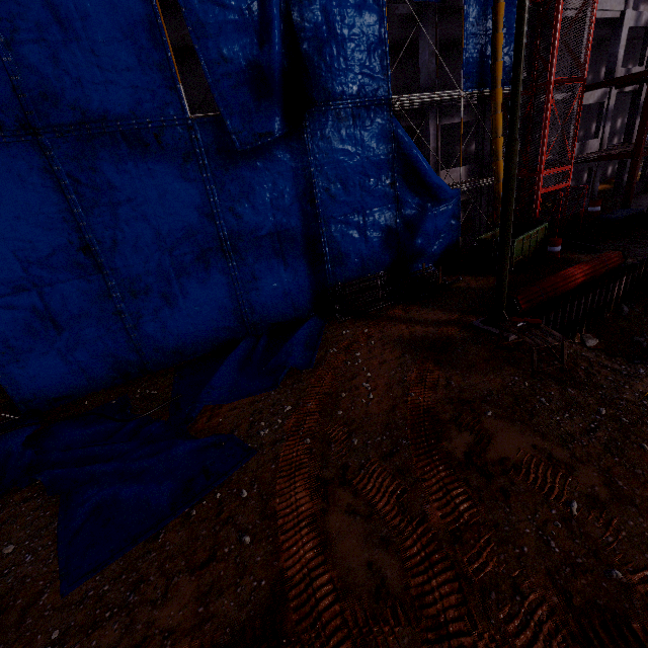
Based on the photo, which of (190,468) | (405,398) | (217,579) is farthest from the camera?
(405,398)

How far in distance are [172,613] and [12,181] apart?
1125 centimetres

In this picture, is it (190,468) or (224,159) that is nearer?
(190,468)

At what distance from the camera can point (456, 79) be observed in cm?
2088

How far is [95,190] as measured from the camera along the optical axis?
32.4ft

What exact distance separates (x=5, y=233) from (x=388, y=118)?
13.8m

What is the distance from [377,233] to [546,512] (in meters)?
12.0

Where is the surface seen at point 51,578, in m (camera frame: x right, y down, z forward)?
(-4.98, 4.65, 5.91)

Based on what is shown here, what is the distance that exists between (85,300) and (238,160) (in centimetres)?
695

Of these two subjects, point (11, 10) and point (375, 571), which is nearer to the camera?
point (375, 571)

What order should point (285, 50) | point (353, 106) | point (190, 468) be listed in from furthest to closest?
point (353, 106) > point (285, 50) > point (190, 468)

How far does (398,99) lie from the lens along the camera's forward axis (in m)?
13.4

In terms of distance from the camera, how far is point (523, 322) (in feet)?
29.3

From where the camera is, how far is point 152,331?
11.9 metres

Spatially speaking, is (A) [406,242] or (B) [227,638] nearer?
(B) [227,638]

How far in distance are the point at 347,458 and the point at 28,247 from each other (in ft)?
35.8

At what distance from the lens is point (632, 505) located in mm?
5461

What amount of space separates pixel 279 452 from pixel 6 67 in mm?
11959

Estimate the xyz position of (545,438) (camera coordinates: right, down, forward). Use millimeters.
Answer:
(4726, 2455, 6922)

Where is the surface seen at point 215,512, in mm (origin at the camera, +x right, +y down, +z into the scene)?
(-2212, 3838, 6586)

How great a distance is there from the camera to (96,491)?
7375 millimetres

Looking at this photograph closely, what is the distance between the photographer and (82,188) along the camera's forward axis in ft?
31.9

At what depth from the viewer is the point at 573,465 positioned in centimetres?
628
